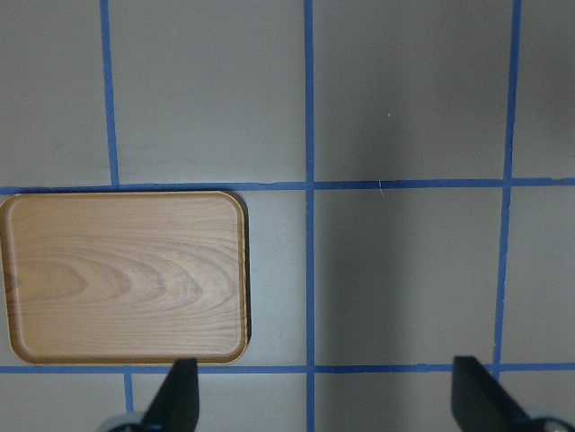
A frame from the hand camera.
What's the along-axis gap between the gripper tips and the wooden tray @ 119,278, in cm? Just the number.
37.0
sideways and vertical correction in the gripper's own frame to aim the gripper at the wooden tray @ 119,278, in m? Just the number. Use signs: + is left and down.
[0.232, 0.060]
